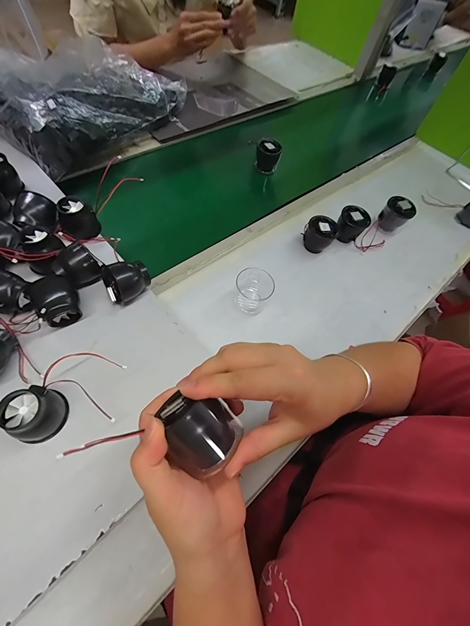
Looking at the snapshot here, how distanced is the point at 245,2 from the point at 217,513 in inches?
37.99

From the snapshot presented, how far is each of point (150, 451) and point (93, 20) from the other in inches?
41.92

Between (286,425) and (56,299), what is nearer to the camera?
(286,425)

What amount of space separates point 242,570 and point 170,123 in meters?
0.823

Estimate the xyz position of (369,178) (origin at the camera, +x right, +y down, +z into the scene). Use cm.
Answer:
(33.9, -33.8, 69.5)

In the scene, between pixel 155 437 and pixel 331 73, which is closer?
pixel 155 437

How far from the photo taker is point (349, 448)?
0.943ft

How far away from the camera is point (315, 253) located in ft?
1.740

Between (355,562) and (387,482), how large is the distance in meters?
0.065

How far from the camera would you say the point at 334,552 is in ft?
0.714

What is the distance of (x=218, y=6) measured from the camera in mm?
664

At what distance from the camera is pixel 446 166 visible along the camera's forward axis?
0.739 meters

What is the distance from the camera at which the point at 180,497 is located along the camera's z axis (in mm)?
184

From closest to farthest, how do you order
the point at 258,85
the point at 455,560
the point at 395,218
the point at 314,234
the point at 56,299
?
1. the point at 455,560
2. the point at 56,299
3. the point at 314,234
4. the point at 395,218
5. the point at 258,85

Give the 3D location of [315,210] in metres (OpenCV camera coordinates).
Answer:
(0.183, -0.234, 0.631)

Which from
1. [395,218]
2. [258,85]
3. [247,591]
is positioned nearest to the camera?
[247,591]

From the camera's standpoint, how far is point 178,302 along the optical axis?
1.451 feet

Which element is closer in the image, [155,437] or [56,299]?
[155,437]

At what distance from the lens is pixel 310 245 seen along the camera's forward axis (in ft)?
1.703

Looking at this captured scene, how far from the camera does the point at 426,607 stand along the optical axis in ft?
0.562

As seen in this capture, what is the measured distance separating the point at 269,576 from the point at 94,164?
73.0cm

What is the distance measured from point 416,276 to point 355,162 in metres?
0.837

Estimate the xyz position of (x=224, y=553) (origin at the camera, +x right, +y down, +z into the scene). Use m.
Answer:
(-0.008, 0.172, 0.198)
